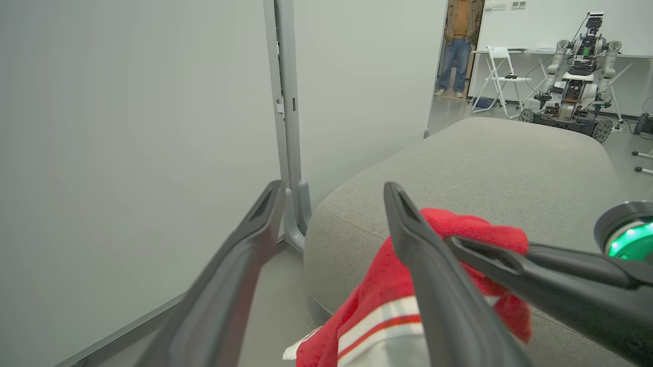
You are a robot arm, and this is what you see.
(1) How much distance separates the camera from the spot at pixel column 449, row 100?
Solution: Depth: 4021 mm.
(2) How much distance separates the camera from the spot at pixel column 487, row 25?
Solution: Depth: 3521 mm.
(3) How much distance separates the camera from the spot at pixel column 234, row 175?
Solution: Depth: 625 mm.
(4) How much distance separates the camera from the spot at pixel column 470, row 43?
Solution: Depth: 3567 mm.
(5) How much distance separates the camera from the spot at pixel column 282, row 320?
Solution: Depth: 622 mm.
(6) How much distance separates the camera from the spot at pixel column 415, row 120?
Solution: Depth: 1290 mm.
